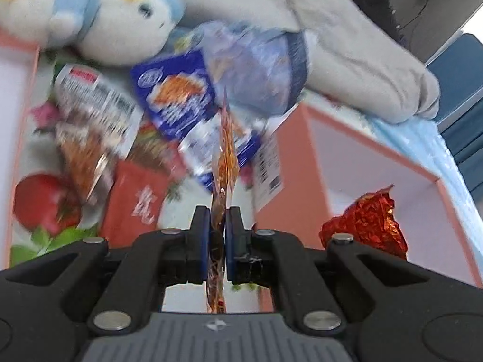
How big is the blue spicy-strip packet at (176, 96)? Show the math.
True span ≈ 10.2 cm
Opposite edges: (163, 58), (189, 131)
Span in the image = √((189 - 163)² + (131 - 58)²) = 77 px
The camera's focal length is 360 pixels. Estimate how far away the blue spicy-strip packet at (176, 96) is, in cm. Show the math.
Distance = focal length × true span / span in the image = 360 × 10.2 / 77 = 47.7 cm
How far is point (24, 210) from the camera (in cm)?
27.7
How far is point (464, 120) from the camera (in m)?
2.233
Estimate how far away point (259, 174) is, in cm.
44.9
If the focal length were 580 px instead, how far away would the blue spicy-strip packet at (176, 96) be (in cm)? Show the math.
Distance = focal length × true span / span in the image = 580 × 10.2 / 77 = 76.8 cm
